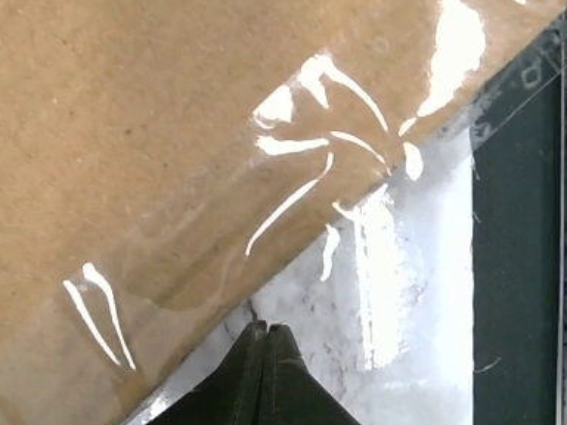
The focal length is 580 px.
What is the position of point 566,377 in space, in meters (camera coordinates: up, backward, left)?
(-0.054, -0.185, -0.094)

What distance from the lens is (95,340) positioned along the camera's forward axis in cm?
15.0

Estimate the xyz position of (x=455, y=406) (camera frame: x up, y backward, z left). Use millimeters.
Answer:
(-62, -180, -55)

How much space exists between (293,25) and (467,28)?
0.048 meters

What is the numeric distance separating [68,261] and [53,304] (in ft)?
0.039

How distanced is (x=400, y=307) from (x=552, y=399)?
6.2 centimetres

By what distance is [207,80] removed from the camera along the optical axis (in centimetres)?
15.4

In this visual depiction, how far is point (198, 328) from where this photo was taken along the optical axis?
0.154 meters

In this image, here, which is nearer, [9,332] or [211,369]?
[9,332]

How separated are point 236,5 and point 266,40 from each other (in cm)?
1.2

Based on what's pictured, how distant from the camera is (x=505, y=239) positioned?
0.592 feet

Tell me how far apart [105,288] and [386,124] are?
0.087 m

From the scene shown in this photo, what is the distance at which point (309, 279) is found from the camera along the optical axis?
0.175 metres

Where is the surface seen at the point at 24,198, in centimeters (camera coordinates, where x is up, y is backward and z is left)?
(0.3, -14.9, 6.6)

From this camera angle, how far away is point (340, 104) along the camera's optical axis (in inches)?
6.24

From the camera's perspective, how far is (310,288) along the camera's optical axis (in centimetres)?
17.5

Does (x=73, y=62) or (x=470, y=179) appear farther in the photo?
(x=470, y=179)

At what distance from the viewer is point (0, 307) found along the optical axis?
0.482ft

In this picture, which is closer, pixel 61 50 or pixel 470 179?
pixel 61 50

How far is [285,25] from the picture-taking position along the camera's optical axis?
0.156 meters
